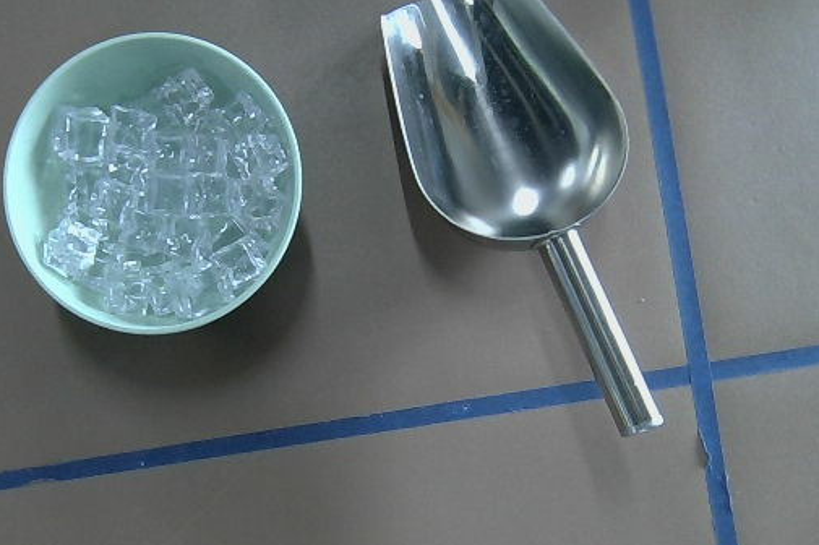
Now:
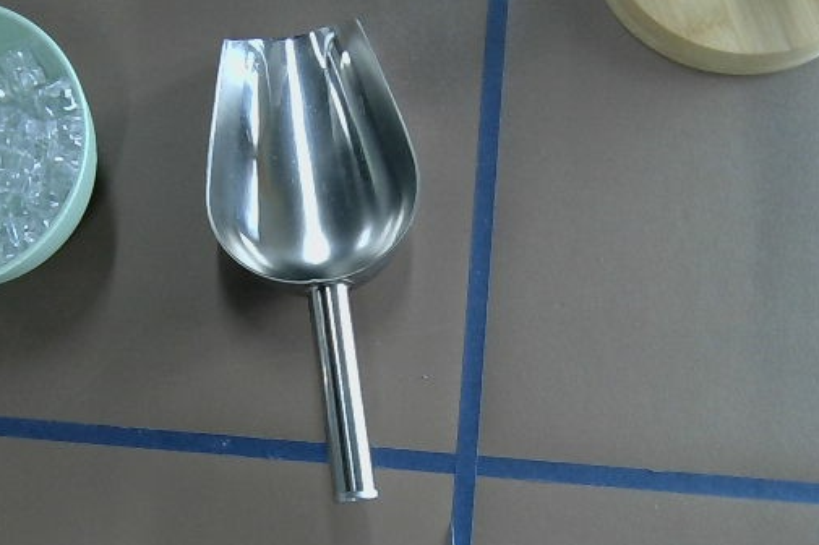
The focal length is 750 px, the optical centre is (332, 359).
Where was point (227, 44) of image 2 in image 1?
[384, 17]
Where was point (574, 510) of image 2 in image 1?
[811, 390]
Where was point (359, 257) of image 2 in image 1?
[573, 199]
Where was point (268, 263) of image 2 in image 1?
[490, 226]
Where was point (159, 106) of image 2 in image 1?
[317, 97]
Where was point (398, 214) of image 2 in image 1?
[601, 149]
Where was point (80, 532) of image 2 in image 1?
[350, 523]
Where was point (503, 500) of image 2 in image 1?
[742, 397]
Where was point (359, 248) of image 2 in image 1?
[570, 192]
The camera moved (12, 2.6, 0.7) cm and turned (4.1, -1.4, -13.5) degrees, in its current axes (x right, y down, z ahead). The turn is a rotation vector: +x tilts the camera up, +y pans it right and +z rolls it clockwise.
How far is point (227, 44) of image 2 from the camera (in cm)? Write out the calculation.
In image 1: (384, 17)
Lens distortion: small
With the camera's turn undone = (384, 17) rotated by (-4.1, 1.4, 13.5) degrees = (471, 101)
Shift in x = 471 − 227 = 244 px
Pixels from centre = 471 − 332 = 139 px
Depth = (focal length × move right − pixels from centre × move ahead) / shift = (750 × 12 − 139 × 0.7) / 244 = (9000 − 97.3) / 244 = 8902.7 / 244 = 36.5 cm
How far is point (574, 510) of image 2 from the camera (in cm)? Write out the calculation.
In image 1: (811, 390)
Lens distortion: small
With the camera's turn undone = (811, 390) rotated by (-4.1, 1.4, 13.5) degrees = (815, 561)
Shift in x = 815 − 574 = 241 px
Pixels from centre = 815 − 332 = 483 px
Depth = (focal length × move right − pixels from centre × move ahead) / shift = (750 × 12 − 483 × 0.7) / 241 = (9000 − 338.1) / 241 = 8661.9 / 241 = 35.9 cm
